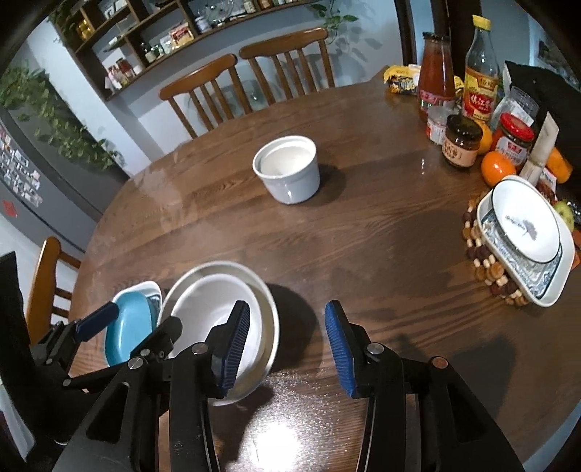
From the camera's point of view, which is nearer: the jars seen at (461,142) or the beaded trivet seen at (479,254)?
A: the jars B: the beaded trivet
B
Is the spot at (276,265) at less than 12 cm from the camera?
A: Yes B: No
B
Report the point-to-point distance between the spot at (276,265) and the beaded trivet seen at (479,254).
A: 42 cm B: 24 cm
B
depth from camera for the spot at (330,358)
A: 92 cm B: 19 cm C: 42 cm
B
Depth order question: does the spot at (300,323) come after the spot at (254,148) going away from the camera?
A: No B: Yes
A
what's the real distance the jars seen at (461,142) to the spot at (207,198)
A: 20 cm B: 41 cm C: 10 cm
B
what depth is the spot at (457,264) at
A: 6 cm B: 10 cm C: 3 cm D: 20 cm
D
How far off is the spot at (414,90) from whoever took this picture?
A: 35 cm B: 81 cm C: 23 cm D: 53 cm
A
